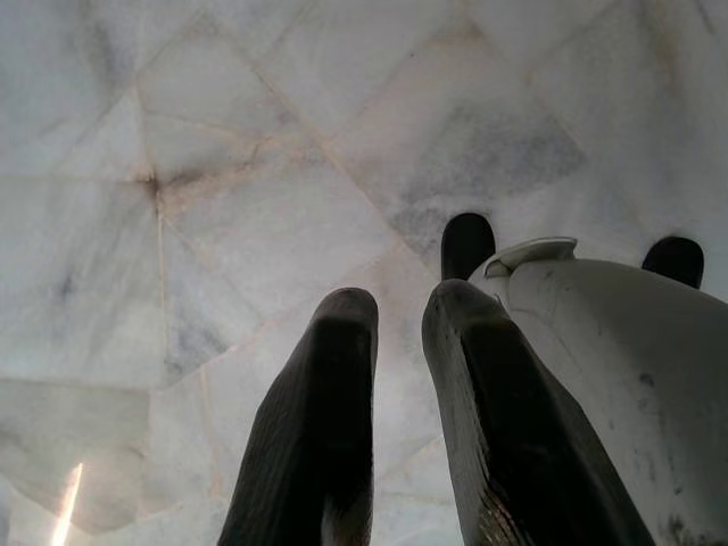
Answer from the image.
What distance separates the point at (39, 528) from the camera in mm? Around 787mm
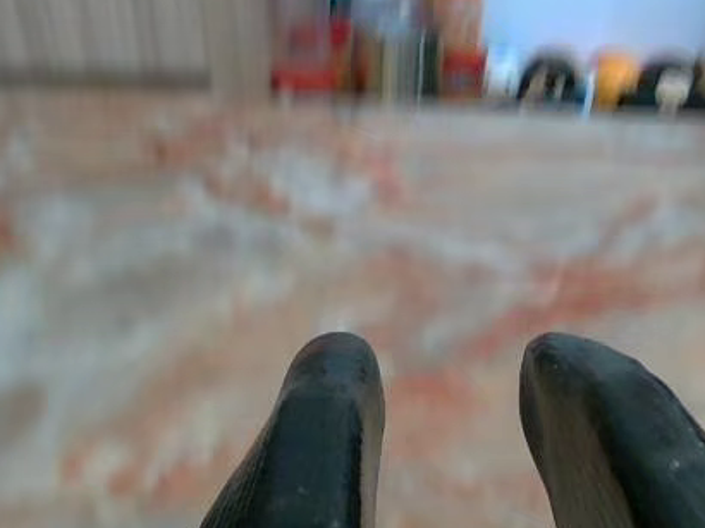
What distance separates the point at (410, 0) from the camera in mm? Around 1294mm
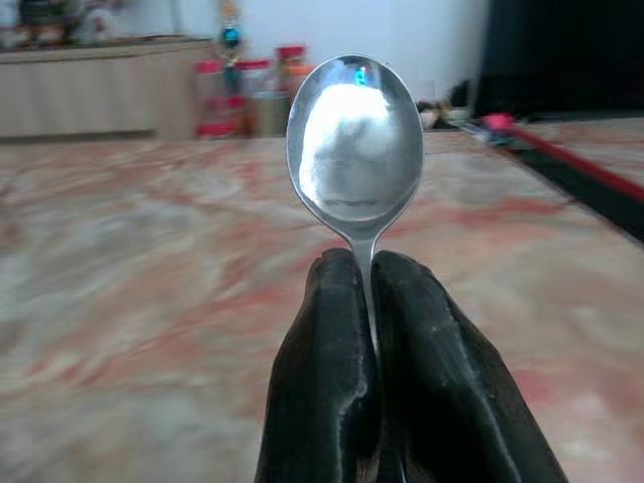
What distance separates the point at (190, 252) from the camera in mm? Around 374mm
